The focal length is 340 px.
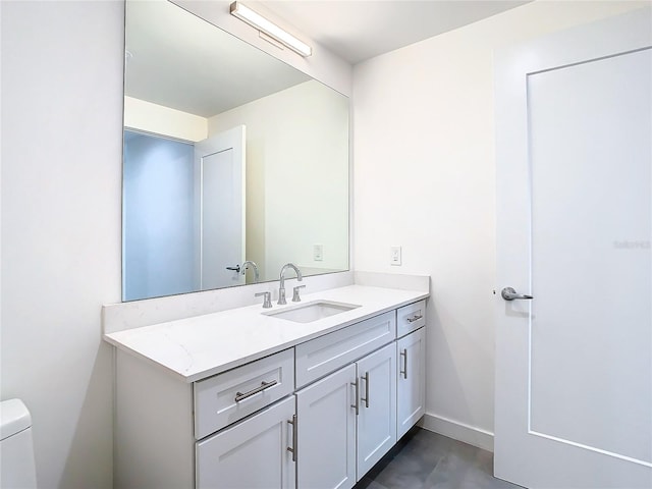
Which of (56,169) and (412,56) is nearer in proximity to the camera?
(56,169)

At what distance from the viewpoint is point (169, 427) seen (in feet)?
3.27

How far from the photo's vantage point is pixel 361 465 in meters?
1.50

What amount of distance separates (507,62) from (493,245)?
0.90m

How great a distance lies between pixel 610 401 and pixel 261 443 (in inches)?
57.2

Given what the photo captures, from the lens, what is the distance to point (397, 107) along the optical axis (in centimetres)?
221

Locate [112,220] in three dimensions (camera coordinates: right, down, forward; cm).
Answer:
(-80, -9, 129)

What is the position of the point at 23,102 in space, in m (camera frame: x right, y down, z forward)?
(-0.96, -0.45, 1.09)

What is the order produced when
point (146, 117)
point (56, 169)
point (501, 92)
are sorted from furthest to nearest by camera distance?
point (501, 92)
point (146, 117)
point (56, 169)

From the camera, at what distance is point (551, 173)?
1.55 m

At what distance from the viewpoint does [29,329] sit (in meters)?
1.11

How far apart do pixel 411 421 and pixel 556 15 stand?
87.3 inches

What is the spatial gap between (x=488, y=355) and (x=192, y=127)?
1917 millimetres

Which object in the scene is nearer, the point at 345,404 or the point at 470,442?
the point at 345,404

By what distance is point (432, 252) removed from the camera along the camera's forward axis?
208cm

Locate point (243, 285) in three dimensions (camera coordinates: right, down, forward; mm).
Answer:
(-414, 208, 1730)

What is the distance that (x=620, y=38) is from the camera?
4.58ft

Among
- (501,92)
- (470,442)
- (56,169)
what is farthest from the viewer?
(470,442)

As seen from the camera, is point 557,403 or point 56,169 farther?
point 557,403

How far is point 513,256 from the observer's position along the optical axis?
1.62 metres

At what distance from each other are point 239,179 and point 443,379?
1650 mm

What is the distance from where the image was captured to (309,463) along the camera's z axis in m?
1.25

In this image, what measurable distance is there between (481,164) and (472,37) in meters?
0.72
